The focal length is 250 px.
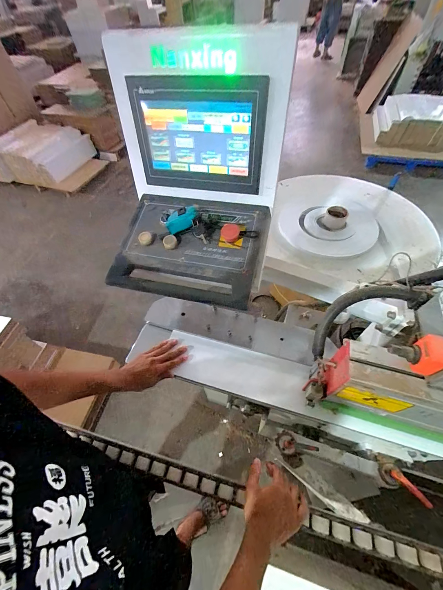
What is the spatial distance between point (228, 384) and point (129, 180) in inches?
101.72

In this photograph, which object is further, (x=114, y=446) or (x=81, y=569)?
(x=114, y=446)

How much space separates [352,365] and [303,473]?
1.512ft

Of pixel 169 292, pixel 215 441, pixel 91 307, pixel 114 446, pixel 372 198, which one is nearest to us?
pixel 169 292

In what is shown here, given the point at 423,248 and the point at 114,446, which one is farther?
the point at 423,248

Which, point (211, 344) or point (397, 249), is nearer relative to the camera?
point (211, 344)

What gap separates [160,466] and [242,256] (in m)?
0.530

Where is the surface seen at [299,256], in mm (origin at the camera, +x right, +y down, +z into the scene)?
(292, -146, 921)

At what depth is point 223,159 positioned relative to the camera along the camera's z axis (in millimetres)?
516

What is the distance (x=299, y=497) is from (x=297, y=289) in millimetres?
478

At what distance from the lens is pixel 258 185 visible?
1.747 ft

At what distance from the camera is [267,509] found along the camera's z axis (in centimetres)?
50.4

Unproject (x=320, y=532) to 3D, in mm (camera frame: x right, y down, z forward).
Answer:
(203, 490, 508)

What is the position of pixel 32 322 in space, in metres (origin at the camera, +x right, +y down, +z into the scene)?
(-1.529, 0.220, 1.999)

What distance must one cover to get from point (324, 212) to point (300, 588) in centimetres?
114.1

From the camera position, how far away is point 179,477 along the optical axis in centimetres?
57.5

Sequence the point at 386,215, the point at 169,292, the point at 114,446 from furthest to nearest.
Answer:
the point at 386,215
the point at 114,446
the point at 169,292

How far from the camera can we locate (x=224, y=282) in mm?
522

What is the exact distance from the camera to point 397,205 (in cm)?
108.6

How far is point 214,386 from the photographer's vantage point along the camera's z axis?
0.660 m

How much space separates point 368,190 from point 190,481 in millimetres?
1339

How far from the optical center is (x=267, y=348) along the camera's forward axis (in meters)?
0.711

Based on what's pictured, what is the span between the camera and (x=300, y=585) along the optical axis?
557 millimetres
